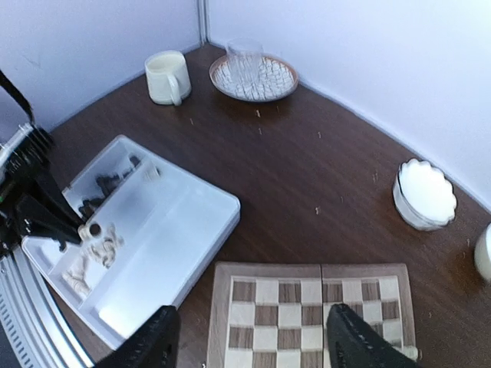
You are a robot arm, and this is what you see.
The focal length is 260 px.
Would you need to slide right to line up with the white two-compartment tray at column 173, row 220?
No.
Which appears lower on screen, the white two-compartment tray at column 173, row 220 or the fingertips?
The fingertips.
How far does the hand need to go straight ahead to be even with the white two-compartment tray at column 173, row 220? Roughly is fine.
About 27 centimeters.
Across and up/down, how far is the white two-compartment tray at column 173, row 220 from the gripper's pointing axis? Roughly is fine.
12 centimeters left; 12 centimeters down.
